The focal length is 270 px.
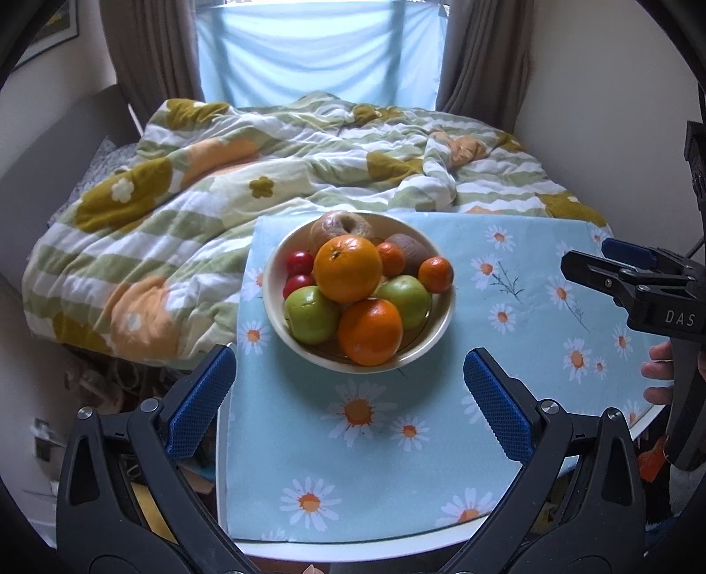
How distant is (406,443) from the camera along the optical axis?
0.208m

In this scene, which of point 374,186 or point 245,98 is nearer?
point 374,186

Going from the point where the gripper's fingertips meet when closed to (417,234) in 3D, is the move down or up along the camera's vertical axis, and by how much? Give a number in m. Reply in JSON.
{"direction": "up", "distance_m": 0.078}

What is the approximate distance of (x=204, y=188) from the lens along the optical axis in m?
0.627

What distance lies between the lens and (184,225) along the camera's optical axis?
1.905 ft

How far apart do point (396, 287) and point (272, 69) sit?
4.751 feet

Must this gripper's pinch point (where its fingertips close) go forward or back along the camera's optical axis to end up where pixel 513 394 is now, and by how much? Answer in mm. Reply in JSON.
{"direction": "back", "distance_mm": 58}

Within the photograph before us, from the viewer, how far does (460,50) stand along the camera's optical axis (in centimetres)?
95.4

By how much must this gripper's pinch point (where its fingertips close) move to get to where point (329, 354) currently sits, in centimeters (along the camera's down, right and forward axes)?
(4.5, -2.0, 12.0)

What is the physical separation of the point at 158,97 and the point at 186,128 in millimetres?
537

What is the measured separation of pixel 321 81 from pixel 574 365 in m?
1.542

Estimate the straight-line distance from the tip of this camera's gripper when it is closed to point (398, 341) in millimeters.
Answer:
96

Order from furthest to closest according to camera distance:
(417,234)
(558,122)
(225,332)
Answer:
(558,122), (225,332), (417,234)

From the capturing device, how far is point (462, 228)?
379mm

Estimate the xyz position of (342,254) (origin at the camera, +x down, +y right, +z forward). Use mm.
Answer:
(-13, -7, 215)

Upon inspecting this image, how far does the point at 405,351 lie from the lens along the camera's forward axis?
0.822 feet

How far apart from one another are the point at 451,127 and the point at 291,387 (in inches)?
47.12

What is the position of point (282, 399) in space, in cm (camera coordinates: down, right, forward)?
(12.2, -6.5, 23.1)

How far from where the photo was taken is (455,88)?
3.734 ft

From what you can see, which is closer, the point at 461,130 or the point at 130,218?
the point at 130,218

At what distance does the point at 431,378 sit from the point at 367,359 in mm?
85

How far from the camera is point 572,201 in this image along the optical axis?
59.9 centimetres

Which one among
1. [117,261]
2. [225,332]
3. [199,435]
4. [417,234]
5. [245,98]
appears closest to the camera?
[199,435]

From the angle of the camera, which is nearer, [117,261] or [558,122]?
[117,261]

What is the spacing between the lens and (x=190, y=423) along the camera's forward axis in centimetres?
6.8

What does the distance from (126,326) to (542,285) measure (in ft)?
2.635

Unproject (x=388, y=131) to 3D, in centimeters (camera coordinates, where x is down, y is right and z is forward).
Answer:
(-53.4, 14.6, 94.9)
